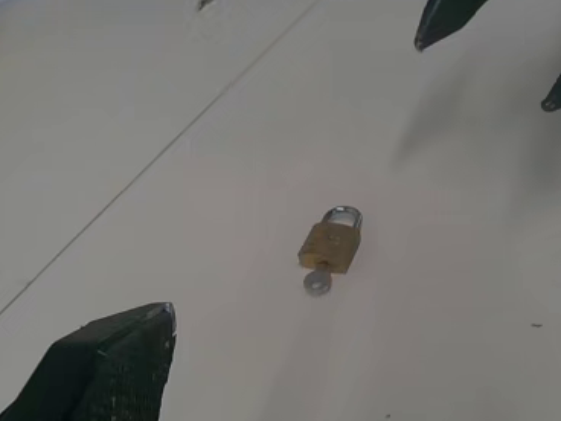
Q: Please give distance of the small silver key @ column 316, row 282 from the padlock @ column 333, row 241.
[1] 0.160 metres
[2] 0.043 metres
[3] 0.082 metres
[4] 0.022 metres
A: 4
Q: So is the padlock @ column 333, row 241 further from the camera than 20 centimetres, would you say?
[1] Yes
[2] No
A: 1
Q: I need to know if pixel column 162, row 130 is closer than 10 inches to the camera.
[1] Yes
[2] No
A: 2
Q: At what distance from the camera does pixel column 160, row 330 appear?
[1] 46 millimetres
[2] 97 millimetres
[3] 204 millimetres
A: 2
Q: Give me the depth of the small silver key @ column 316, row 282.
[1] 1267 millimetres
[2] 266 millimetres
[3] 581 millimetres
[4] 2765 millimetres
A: 2
